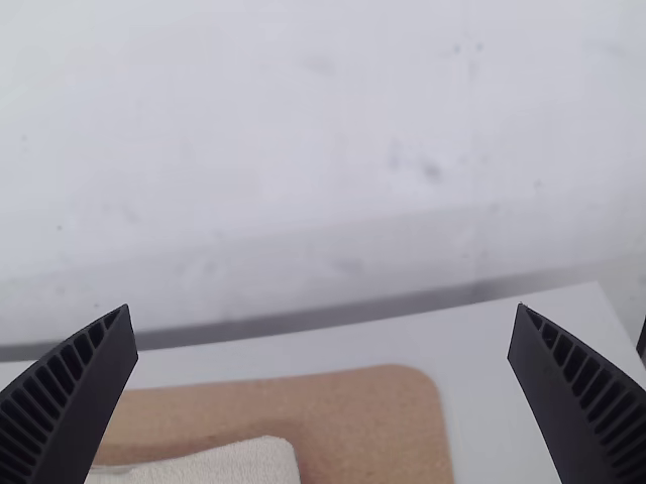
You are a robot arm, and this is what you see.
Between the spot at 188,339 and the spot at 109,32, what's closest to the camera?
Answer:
spot at 109,32
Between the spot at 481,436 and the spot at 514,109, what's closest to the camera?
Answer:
spot at 481,436
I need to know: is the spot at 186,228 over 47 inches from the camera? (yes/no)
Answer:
no
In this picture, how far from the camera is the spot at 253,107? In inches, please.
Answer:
23.7
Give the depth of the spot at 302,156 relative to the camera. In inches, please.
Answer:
25.3
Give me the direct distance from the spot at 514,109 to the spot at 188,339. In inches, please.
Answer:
22.0
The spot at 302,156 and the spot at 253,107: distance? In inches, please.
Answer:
3.3
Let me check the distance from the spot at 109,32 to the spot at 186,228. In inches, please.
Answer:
10.9
